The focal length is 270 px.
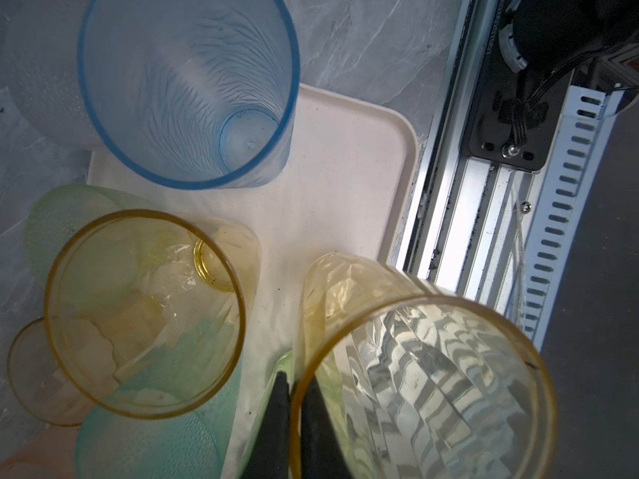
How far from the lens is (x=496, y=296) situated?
270mm

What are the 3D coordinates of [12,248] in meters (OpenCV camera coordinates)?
(-0.291, 0.009, 0.230)

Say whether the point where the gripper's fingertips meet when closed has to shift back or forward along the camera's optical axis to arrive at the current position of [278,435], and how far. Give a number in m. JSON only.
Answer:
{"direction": "back", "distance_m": 0.028}

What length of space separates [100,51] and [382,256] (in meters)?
0.226

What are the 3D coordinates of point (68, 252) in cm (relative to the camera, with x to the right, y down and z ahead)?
(-10.2, 0.5, 10.0)

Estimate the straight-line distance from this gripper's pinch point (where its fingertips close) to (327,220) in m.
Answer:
0.165

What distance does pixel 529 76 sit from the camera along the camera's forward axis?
23.4 centimetres

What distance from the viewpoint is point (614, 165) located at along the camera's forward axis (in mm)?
262

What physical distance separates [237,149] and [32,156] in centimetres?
19.0

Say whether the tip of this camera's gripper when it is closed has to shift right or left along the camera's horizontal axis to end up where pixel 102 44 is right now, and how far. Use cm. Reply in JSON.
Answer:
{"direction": "left", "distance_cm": 7.4}

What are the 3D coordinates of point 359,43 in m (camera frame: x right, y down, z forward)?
(0.033, -0.158, 0.233)

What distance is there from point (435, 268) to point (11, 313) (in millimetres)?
410

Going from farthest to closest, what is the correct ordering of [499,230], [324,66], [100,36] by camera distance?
[499,230] > [324,66] > [100,36]

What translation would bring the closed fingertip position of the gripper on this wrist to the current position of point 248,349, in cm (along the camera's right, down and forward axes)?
(-5.9, 4.9, 15.9)

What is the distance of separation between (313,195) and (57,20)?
265 millimetres

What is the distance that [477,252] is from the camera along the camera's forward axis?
0.872 ft

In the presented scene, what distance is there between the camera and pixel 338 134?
23.7 centimetres

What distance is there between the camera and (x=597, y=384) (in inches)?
11.22

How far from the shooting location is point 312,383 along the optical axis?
8.7cm

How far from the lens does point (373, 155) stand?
0.792ft

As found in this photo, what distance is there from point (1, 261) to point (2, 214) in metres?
0.042

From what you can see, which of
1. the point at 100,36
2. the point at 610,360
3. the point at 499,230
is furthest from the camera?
the point at 610,360

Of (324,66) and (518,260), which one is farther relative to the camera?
(518,260)

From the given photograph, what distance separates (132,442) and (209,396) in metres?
0.078

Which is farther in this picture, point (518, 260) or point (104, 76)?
point (518, 260)

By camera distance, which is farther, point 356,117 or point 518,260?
point 518,260

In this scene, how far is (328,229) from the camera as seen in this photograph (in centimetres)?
24.6
